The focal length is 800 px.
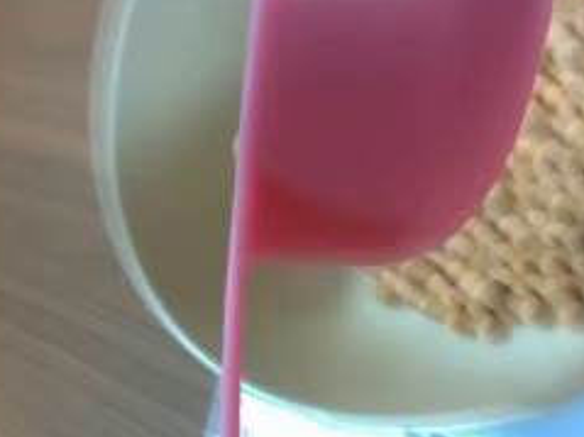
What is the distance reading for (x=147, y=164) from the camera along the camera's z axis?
0.20 metres

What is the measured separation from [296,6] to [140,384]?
251mm

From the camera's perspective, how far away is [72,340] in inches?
13.80

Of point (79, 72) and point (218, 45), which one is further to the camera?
point (79, 72)

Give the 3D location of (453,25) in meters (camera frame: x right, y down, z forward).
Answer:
(0.019, -0.023, 0.100)

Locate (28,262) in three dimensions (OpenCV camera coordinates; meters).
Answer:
(-0.131, 0.022, 0.385)

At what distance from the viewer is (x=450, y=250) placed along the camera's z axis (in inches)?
7.73

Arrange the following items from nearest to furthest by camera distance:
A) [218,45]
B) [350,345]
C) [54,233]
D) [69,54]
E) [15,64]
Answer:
[350,345] < [218,45] < [54,233] < [69,54] < [15,64]

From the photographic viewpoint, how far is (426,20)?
9.8 cm

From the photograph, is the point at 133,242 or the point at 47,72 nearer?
the point at 133,242

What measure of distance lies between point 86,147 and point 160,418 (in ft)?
0.46

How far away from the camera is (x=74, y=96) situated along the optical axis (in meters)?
0.39

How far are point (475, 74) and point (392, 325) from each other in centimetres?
10.6

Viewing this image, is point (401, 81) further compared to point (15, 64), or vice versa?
point (15, 64)

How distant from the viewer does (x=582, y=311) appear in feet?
0.58

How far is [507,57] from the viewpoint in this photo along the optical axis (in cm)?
10.4

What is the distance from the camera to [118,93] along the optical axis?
0.677ft

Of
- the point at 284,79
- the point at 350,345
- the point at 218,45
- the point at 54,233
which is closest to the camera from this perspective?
the point at 284,79

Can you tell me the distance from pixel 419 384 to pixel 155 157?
0.09 meters

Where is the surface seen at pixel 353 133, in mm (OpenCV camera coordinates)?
(7, -11, 102)

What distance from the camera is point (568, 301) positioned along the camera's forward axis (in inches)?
7.10

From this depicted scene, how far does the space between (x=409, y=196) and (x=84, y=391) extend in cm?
26.4
